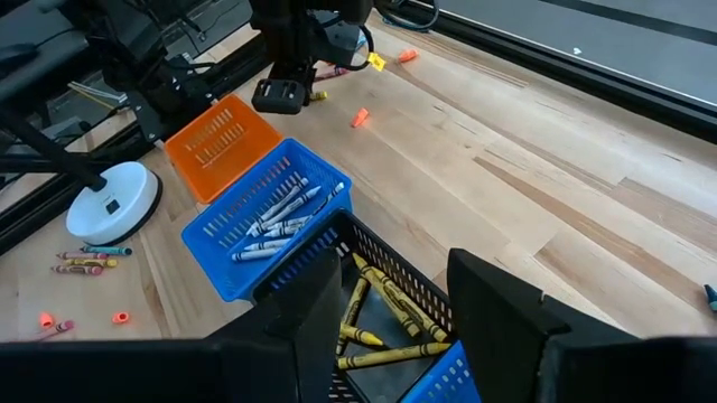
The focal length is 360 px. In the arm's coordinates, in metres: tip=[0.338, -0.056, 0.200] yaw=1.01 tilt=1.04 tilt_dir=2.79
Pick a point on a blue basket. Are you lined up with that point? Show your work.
Blue basket: at (225, 263)
Where the gripper would land if lowered vertically: (472, 388)
Offset right in the image ≈ -0.233 m
Offset up in the image ≈ 0.129 m
Image right, in the arm's axes = (cos(yaw), sin(yaw)) = (cos(1.01), sin(1.01)) = (0.532, 0.847)
Image up, in the arm's axes = (-sin(yaw), cos(yaw)) = (-0.847, 0.532)
Move = offset right × image right + offset up × image up = -0.233 × (0.532, 0.847) + 0.129 × (-0.847, 0.532) = (-0.233, -0.129) m
Target = tip + move = (0.338, -0.056) + (-0.233, -0.129) = (0.105, -0.185) m
Length of the move = √((-0.233)² + (-0.129)²) = 0.266 m
Lined up (within 0.02 m)? 0.266 ≥ 0.02, so no
